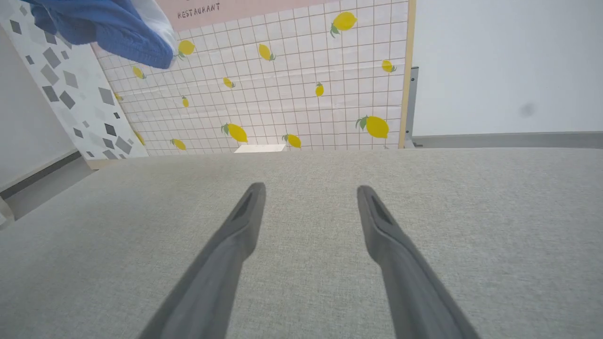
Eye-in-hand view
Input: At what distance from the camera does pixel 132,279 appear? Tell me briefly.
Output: Pixel 132,279 has a depth from the camera of 9.0 in.
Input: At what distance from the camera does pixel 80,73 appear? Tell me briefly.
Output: Pixel 80,73 has a depth from the camera of 41.1 in.
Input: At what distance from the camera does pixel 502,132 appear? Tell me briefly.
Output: Pixel 502,132 has a depth from the camera of 37.1 in.
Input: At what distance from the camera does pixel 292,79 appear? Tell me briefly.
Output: Pixel 292,79 has a depth from the camera of 33.5 in.
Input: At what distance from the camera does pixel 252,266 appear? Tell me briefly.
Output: Pixel 252,266 has a depth from the camera of 8.6 in.
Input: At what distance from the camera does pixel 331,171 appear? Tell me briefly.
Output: Pixel 331,171 has a depth from the camera of 13.8 in.
